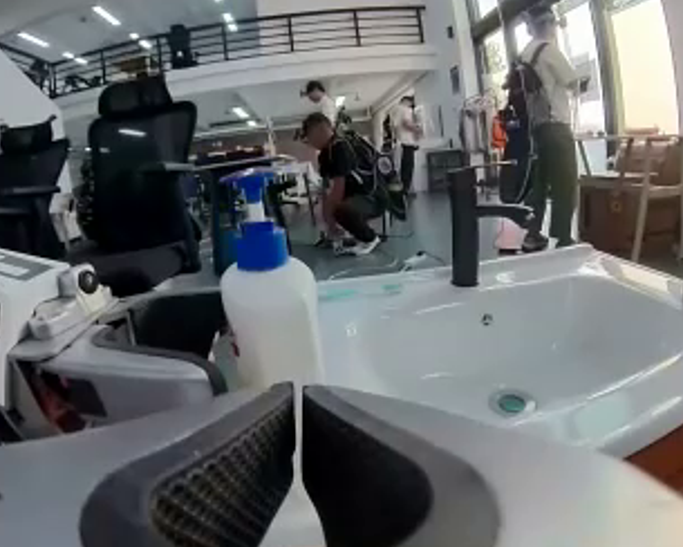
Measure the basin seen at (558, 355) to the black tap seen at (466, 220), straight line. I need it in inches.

Around 9.7 in, point to point.

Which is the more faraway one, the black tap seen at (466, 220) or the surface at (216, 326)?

That's the black tap seen at (466, 220).

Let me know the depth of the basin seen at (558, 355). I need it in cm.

Looks like 47.0 cm.

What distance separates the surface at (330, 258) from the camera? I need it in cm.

Looks like 255.9 cm.

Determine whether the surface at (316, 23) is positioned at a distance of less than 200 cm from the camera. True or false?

false

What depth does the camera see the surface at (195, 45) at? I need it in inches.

Depth: 205.3 in.

